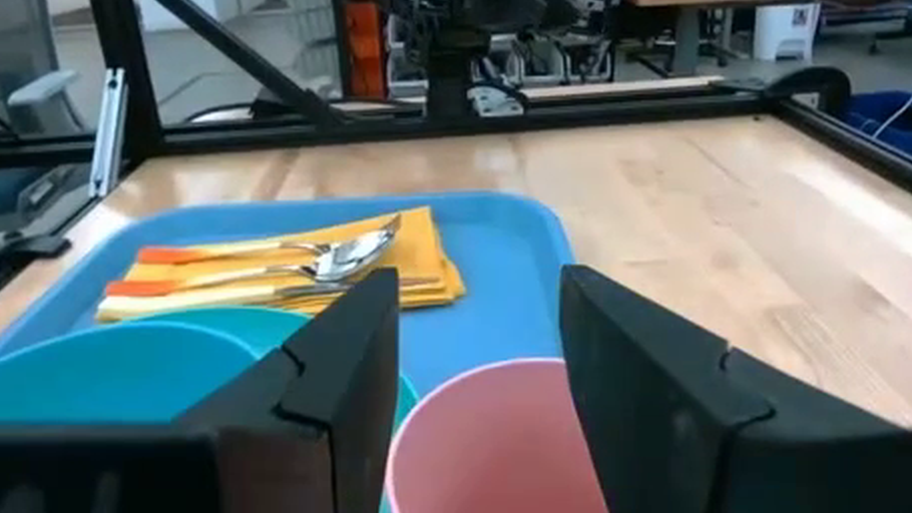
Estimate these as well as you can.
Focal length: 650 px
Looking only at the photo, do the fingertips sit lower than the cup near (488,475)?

No.

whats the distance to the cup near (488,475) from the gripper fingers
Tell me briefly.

Something like 12.3 cm.

